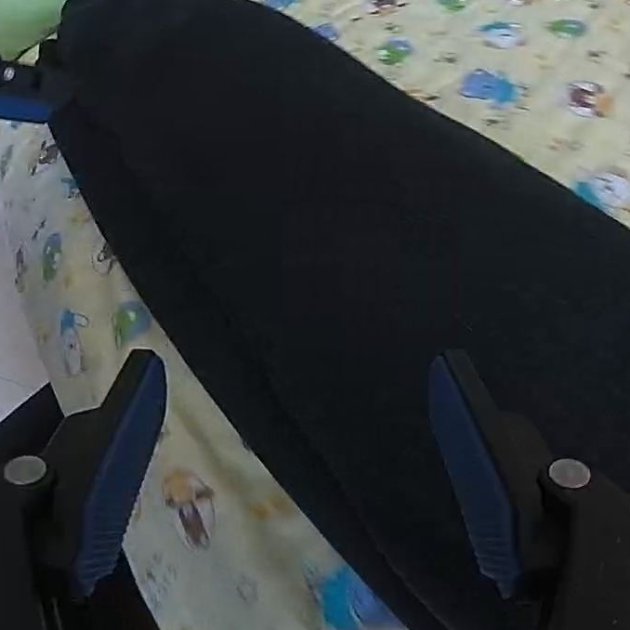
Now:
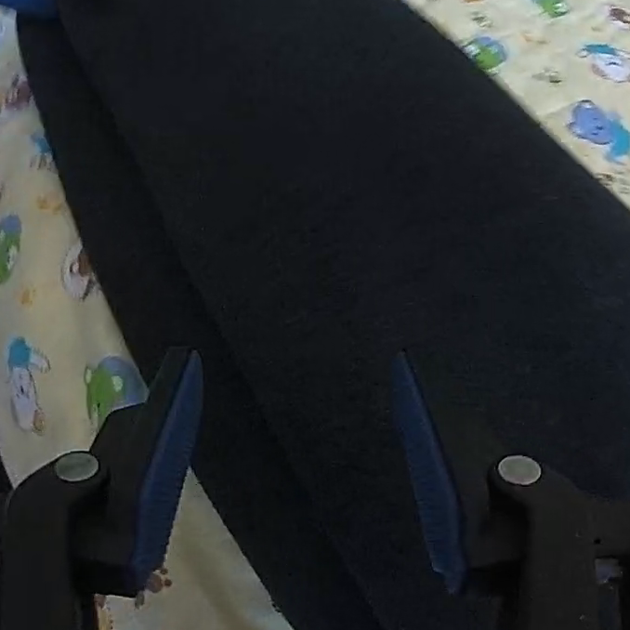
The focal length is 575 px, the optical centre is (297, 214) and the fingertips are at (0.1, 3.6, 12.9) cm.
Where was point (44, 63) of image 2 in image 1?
[62, 128]
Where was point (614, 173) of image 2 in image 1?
[496, 117]
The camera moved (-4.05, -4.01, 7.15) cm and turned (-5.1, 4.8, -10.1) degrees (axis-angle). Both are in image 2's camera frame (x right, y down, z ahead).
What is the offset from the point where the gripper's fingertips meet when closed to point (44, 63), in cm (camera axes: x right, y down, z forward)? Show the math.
Same point in image 1: (62, 128)
Lens distortion: significant, but it mostly cancels in the depth
With the camera's turn undone = (62, 128) rotated by (5.1, -4.8, 10.1) degrees = (23, 24)
Shift in y = 24 − 63 = -39 px
Pixels from centre = 24 − 214 = -190 px
Depth = (focal length × move down − pixels from centre × move ahead) / shift = (575 × (-4.01) − (-190) × 7.15) / (-39) = (-2305.75 − (-1358.5)) / (-39) = -947.25 / (-39) = 24.3 cm
Right of the camera ≈ -11.9 cm
Down from the camera ≈ -7.1 cm
Offset = (right, down, depth) − fingertips = (-11.9, -7.1, 24.3) − (0.1, 3.6, 12.9) = (-12.0, -10.7, 11.4) cm
Between the fingers? no
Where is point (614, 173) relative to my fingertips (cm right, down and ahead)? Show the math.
Same point in image 1: (496, 117)
Lens distortion: too large to triangulate
Depth ≈ 20.6 cm
Right of the camera ≈ 12.8 cm
Down from the camera ≈ -1.7 cm
Offset = (right, down, depth) − fingertips = (12.8, -1.7, 20.6) − (0.1, 3.6, 12.9) = (12.7, -5.3, 7.7) cm
Between the fingers? no
